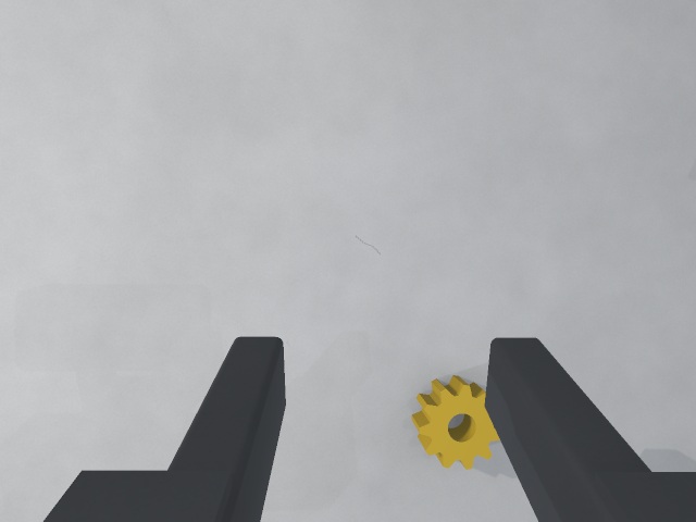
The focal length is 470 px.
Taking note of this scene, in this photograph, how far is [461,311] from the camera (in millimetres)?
230

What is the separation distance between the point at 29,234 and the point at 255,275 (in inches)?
4.02

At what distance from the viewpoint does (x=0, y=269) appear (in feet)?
0.695

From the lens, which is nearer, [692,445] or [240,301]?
[240,301]

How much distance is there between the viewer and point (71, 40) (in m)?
0.211

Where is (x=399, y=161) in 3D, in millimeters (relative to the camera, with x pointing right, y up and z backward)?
(25, 48, -225)

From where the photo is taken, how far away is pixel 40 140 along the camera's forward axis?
8.33 inches

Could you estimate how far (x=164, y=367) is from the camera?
0.219m

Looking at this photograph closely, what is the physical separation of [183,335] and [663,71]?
0.879 ft

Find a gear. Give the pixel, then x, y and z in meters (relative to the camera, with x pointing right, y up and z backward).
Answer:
[462,435], at (0.054, -0.082, -0.221)

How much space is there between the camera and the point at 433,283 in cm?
22.8

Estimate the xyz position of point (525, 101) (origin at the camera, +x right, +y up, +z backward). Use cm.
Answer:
(8.7, 7.8, -22.9)

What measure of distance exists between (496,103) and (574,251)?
0.271 ft

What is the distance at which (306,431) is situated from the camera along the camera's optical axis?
8.86 inches

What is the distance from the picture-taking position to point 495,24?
227 millimetres

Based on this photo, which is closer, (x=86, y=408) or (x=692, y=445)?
(x=86, y=408)

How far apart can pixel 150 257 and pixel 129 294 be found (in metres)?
0.019
